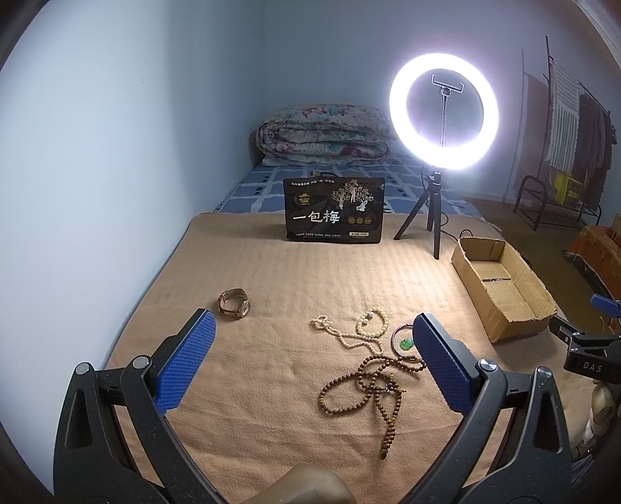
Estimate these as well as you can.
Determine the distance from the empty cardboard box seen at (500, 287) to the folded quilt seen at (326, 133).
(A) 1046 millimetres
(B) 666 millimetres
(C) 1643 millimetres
A
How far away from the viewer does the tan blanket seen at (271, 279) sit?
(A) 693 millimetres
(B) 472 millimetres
B
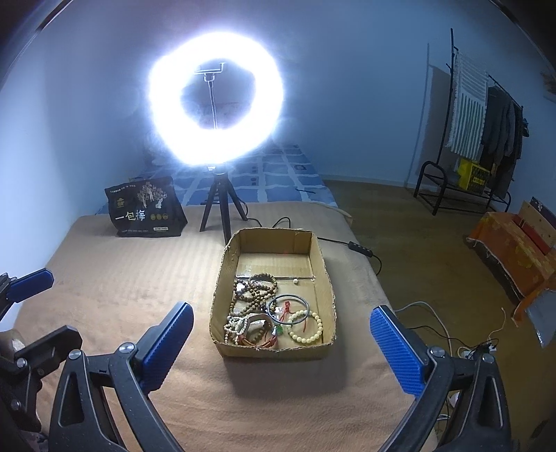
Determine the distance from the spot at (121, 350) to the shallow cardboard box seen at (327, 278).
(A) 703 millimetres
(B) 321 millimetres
B
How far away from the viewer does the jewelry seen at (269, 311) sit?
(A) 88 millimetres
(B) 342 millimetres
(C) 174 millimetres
B
